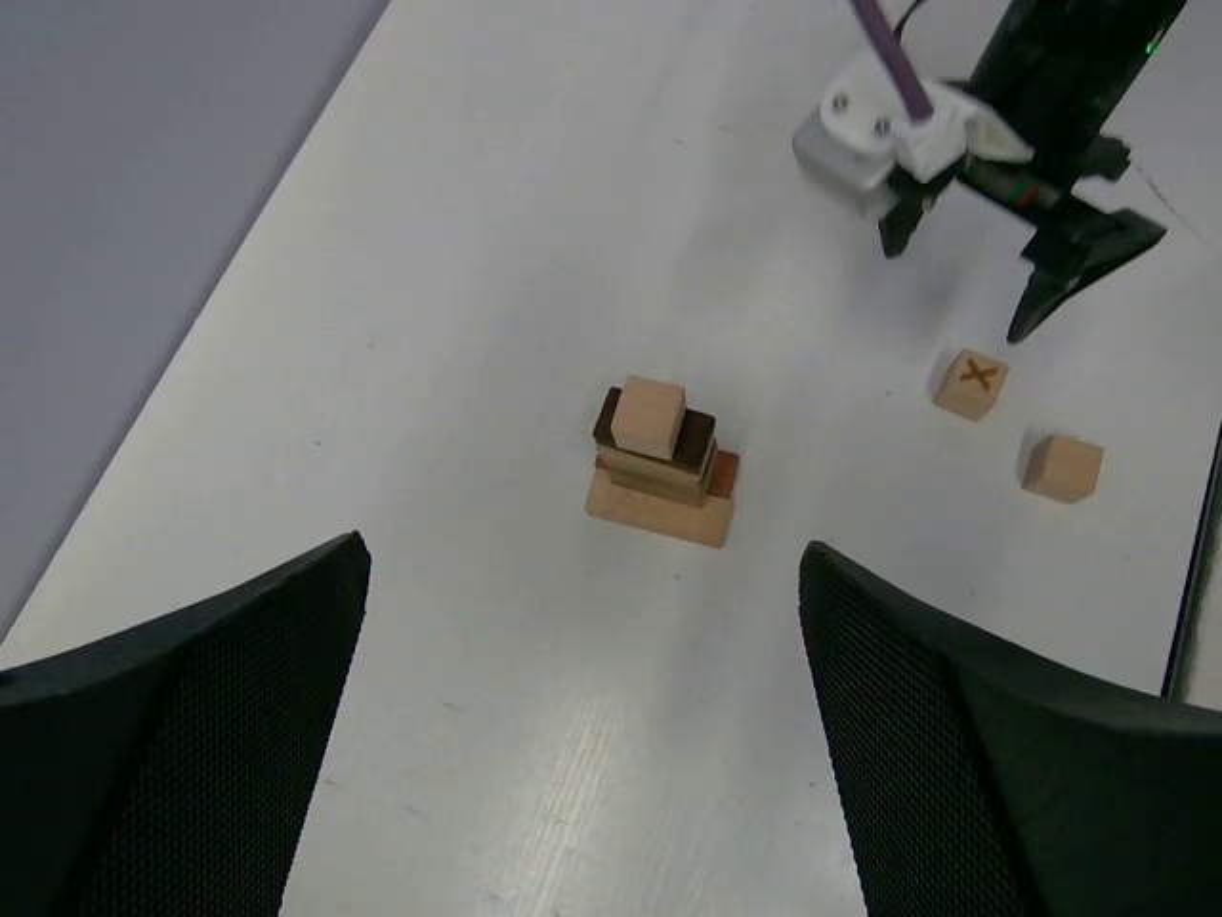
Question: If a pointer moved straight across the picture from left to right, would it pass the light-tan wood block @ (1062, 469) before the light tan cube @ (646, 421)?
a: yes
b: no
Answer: b

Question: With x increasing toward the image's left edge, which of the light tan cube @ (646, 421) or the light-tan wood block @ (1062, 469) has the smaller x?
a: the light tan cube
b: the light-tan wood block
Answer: b

